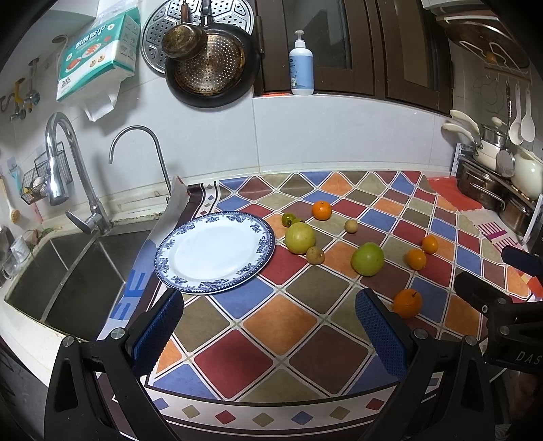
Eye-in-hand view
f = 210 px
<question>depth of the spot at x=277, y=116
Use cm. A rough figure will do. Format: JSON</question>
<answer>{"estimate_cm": 47}</answer>
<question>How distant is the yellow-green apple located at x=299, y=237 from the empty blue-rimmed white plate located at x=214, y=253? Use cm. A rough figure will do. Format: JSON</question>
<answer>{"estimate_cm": 15}</answer>
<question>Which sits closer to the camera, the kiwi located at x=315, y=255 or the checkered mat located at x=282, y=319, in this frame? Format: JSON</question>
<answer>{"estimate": "checkered mat"}</answer>
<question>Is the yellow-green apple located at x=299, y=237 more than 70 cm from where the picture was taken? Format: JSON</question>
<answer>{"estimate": false}</answer>
